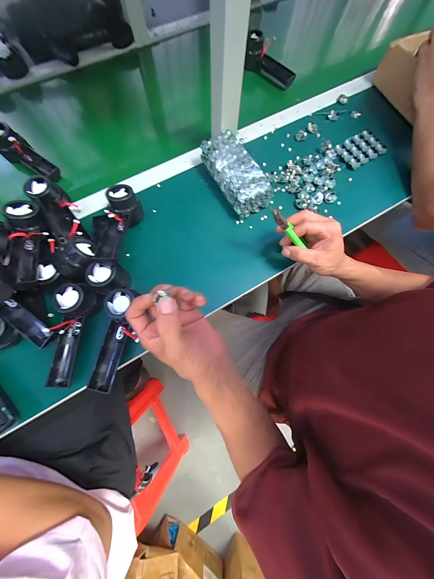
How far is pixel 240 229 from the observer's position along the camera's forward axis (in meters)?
0.40

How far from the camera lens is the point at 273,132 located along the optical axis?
0.46 meters

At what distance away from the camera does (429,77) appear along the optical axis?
41.6 cm

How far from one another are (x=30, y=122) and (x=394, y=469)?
7.720 feet

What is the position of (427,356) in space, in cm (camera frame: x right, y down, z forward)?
(17.5, 5.6, 16.6)

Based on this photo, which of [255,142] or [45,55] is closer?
[255,142]

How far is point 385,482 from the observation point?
13.9 centimetres

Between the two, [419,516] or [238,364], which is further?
[238,364]

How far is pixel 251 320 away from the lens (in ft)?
1.83

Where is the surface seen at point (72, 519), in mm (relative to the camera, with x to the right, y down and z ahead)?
(-193, 308, 268)

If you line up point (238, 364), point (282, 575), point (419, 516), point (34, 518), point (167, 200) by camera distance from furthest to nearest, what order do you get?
point (238, 364)
point (167, 200)
point (34, 518)
point (282, 575)
point (419, 516)

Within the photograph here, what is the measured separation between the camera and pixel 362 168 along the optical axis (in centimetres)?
44.3

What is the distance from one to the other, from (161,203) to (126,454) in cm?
57.7

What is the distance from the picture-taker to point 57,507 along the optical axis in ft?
0.90

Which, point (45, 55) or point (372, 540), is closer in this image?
point (372, 540)

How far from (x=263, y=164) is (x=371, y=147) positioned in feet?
0.83

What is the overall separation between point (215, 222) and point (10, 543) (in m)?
0.54

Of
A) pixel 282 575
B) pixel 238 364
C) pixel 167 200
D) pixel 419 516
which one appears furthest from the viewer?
pixel 238 364

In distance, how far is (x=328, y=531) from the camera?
5.49 inches

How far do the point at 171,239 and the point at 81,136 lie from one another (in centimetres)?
158.2

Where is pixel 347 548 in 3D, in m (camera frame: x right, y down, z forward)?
(0.083, 0.164, 0.127)

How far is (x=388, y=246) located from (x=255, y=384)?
61.3cm

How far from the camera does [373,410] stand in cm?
17.0
